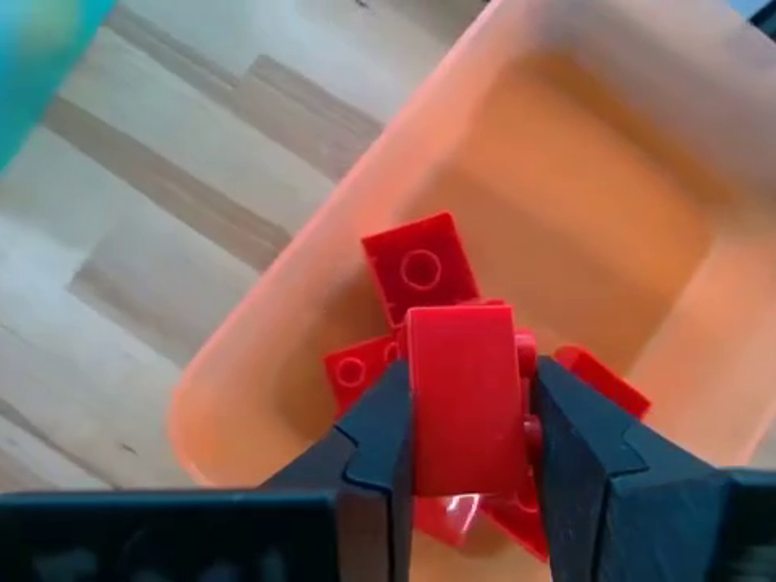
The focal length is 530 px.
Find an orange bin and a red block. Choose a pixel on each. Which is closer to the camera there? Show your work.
Orange bin: pixel (671, 186), depth ≈ 21.1 cm
Red block: pixel (424, 275), depth ≈ 17.6 cm
Depths: 17.6 < 21.1
Closer to the camera: red block
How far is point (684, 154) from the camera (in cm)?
20.3
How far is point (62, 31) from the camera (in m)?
0.179
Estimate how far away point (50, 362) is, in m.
0.185
